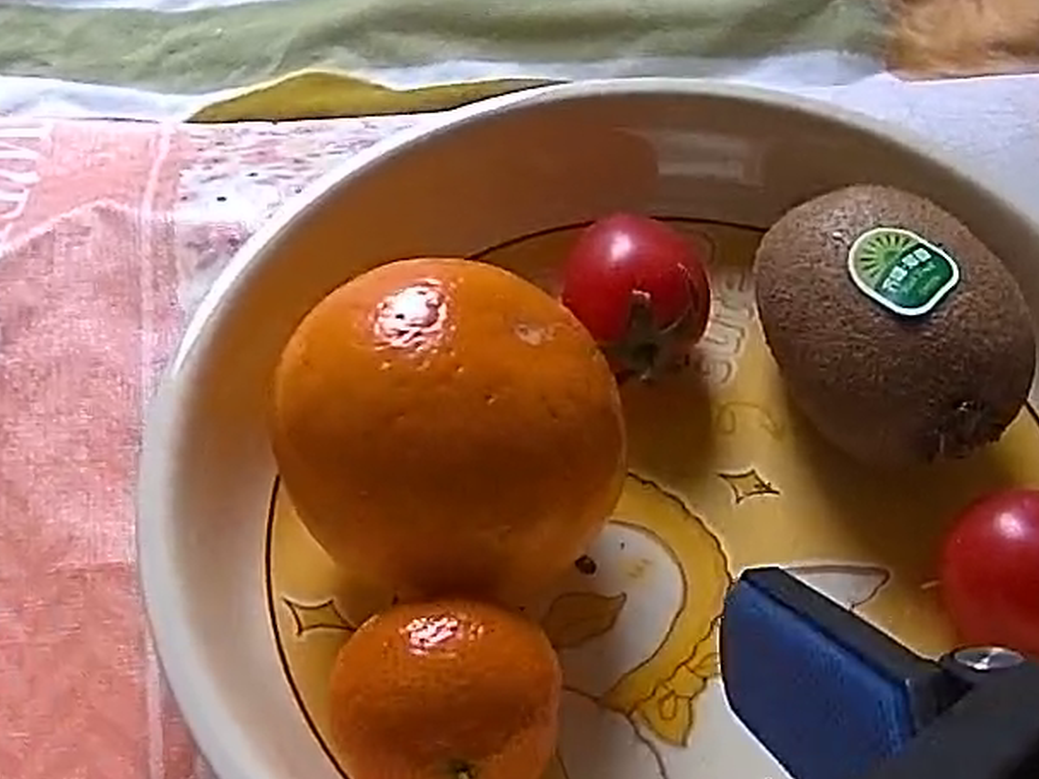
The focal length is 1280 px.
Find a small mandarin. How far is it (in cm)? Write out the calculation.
Location: (442, 706)
Endpoints: (328, 725), (561, 697)
Span in pixels = √((561 - 328)² + (725 - 697)²) = 235 px
Real span ≈ 3.6 cm
Depth = focal length × real span / span in pixels = 1280 × 3.6 / 235 = 19.6 cm
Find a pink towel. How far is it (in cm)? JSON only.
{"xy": [31, 415], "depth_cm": 27.2}
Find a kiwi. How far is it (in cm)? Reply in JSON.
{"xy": [896, 321], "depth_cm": 21.9}
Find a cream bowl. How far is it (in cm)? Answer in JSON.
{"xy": [219, 346], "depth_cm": 23.8}
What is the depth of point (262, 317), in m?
0.248
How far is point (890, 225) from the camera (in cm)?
23.1
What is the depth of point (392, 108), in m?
0.612
